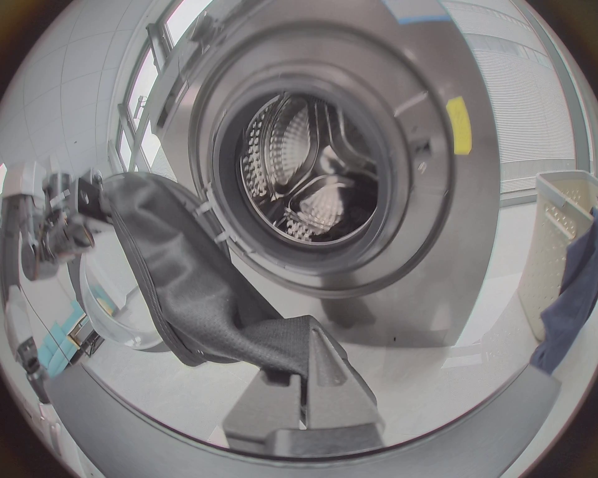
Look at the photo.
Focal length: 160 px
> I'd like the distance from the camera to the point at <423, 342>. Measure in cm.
It's about 27.9 cm away.
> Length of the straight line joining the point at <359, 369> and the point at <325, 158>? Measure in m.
I get 0.579 m.
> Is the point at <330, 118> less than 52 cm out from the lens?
yes
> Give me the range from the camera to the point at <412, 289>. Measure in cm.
Roughly 22.8 cm.
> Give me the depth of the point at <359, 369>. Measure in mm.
It's roughly 320 mm from the lens.
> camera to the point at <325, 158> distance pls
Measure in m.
The camera is 0.447 m from the point at <325, 158>.
